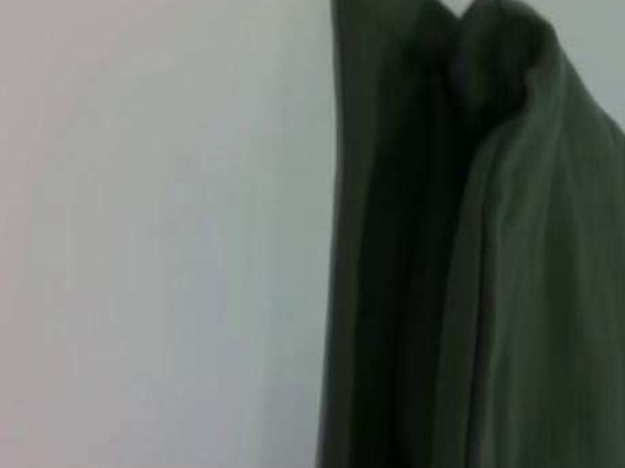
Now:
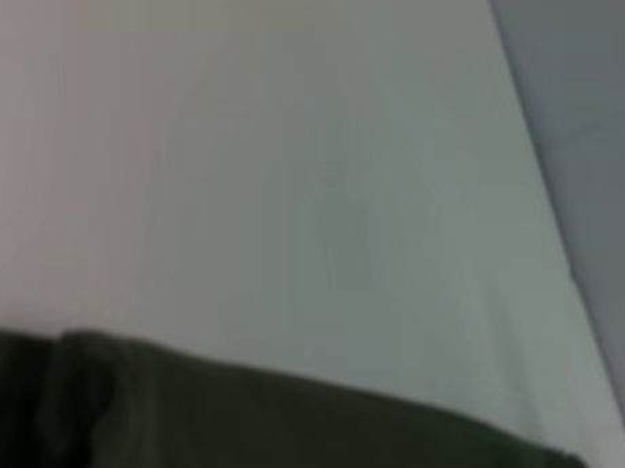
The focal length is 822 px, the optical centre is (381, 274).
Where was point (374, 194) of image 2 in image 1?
out of view
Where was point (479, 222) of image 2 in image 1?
out of view
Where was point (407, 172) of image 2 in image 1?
out of view
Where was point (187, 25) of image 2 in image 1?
out of view
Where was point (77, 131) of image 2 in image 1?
out of view
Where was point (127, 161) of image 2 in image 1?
out of view
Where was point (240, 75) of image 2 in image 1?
out of view
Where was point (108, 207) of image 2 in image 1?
out of view
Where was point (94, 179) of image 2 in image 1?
out of view
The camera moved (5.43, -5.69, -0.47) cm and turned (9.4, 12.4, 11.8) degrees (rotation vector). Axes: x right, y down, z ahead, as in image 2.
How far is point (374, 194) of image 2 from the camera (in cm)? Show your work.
In image 1: out of view, so can't triangulate
Depth by eye ≈ 54.1 cm
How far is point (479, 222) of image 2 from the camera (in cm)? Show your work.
In image 1: out of view, so can't triangulate
Depth by eye ≈ 74.0 cm
